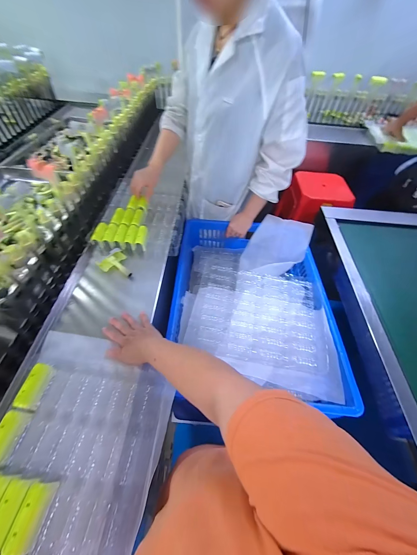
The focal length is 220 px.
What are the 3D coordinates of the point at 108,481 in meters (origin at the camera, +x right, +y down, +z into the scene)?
(-0.165, 0.336, 0.364)

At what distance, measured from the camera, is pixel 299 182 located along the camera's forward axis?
4.180ft

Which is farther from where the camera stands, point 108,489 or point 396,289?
point 396,289

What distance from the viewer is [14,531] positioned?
310mm

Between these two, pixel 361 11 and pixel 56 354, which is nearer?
pixel 56 354

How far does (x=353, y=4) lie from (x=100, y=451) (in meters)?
2.43

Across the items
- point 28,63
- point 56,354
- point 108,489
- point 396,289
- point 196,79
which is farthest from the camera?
point 28,63

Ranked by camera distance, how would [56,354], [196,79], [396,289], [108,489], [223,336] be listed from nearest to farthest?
1. [108,489]
2. [56,354]
3. [223,336]
4. [196,79]
5. [396,289]

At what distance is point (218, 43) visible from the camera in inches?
23.39

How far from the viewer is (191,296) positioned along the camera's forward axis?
0.72 metres

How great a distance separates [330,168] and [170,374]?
1.86 meters

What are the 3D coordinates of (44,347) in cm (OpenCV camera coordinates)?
(-36.9, 15.8, 50.0)

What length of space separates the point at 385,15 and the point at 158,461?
2.49 metres

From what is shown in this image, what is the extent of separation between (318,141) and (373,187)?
50.0 cm

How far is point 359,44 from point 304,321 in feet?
6.56

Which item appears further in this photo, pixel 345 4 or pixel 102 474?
pixel 345 4

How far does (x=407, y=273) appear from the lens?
2.744 ft

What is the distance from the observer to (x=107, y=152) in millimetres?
787

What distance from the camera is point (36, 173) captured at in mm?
495

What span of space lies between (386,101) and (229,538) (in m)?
2.05

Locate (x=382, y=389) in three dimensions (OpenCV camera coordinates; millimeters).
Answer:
(554, 356, 707)

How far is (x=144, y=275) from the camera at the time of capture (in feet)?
2.14

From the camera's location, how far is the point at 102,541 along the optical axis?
0.32 m
